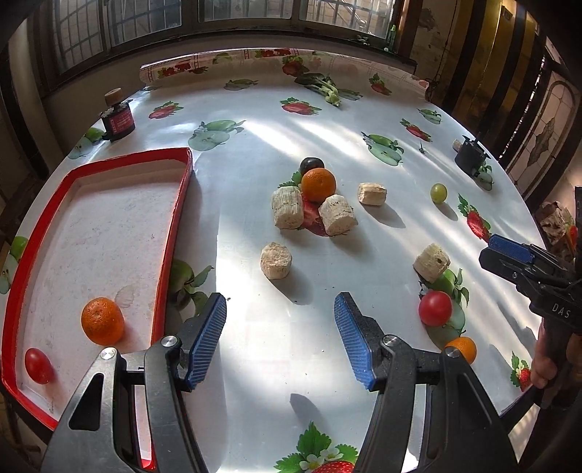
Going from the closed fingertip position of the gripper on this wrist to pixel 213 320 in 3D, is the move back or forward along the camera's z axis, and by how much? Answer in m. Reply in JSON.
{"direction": "back", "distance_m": 0.035}

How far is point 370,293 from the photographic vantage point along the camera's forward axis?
0.178 meters

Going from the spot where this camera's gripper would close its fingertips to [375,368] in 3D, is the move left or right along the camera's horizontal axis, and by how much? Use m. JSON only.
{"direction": "right", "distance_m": 0.034}

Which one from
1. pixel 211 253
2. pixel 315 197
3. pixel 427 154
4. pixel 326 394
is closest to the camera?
pixel 326 394

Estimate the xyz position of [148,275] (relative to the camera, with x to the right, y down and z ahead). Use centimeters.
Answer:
(-11.1, 3.1, 16.6)

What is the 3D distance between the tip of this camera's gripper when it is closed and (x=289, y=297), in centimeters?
4.4

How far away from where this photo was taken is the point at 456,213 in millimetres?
248

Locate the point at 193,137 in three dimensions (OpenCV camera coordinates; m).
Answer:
(-0.128, -0.152, 0.294)

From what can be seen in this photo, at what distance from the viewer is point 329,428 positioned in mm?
114

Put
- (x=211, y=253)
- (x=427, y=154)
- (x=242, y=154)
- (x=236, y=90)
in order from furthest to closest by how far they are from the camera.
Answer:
(x=236, y=90) > (x=427, y=154) > (x=242, y=154) > (x=211, y=253)

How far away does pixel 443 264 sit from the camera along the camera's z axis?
6.41 inches

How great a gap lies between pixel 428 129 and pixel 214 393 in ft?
2.057

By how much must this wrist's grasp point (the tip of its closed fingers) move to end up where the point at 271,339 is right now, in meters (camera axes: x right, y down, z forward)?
(-0.006, 0.039, 0.022)

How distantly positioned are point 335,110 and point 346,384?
17.38 inches

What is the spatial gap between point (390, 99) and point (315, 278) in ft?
1.971

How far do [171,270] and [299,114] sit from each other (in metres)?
0.326

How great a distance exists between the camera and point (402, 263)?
0.645 ft

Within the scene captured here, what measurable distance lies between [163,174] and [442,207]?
37.0 centimetres

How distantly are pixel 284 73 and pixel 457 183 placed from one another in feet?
1.638

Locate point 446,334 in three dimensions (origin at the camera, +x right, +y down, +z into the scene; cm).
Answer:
(15.9, 9.1, 15.5)

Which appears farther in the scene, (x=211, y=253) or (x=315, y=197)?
(x=315, y=197)

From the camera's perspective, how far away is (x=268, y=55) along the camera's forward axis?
16.28 inches

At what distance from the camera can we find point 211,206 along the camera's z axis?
21.8 centimetres

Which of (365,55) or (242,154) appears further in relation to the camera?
(365,55)

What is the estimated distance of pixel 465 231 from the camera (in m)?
0.230

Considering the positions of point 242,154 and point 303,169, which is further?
point 242,154

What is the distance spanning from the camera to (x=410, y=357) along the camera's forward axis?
0.204 ft
